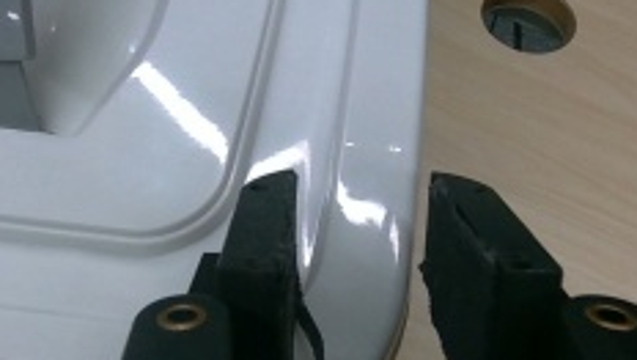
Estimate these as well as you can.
(1) Can you tell how far the spot at x=470, y=155 is from the camera? (Unit: centimeters) Answer in a sentence.
Solution: In this image, the depth of the spot at x=470, y=155 is roughly 27.4 cm.
(2) Compare the spot at x=462, y=300 with the spot at x=468, y=116: which one is closer to the camera? Answer in a sentence.
Solution: In the comparison between the spot at x=462, y=300 and the spot at x=468, y=116, the closer to the camera is the spot at x=462, y=300.
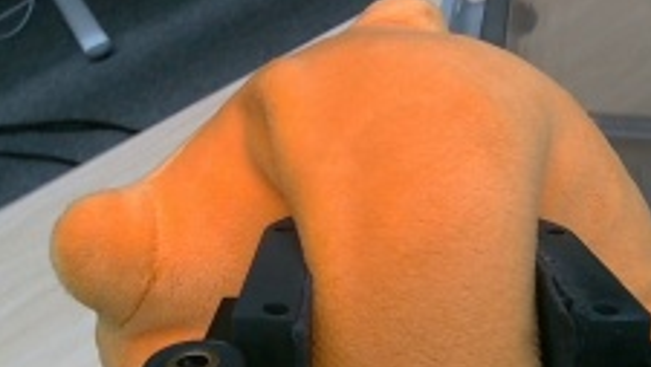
(3) Can you tell how far the spot at x=27, y=160 is from the camera? (Unit: centimeters) Answer in a sentence.
Solution: In this image, the depth of the spot at x=27, y=160 is roughly 144.8 cm.
(4) Compare the spot at x=175, y=235 with the spot at x=183, y=50: which one is closer to the camera? Answer in a sentence.
Solution: In the comparison between the spot at x=175, y=235 and the spot at x=183, y=50, the closer to the camera is the spot at x=175, y=235.
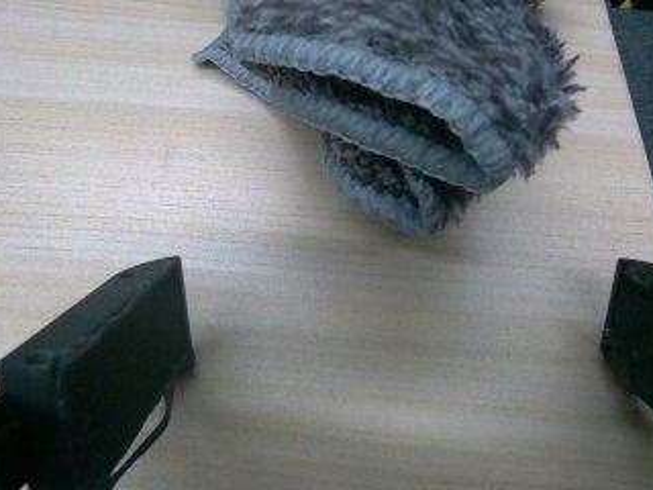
(5) Can you tell how far the spot at x=149, y=117 is from the camera? (Unit: centimeters) Answer in a sentence.
Solution: In this image, the depth of the spot at x=149, y=117 is roughly 13.3 cm.
(6) Compare the spot at x=337, y=372 with the spot at x=162, y=201: which one is closer to the camera? Answer in a sentence.
Solution: In the comparison between the spot at x=337, y=372 and the spot at x=162, y=201, the closer to the camera is the spot at x=337, y=372.
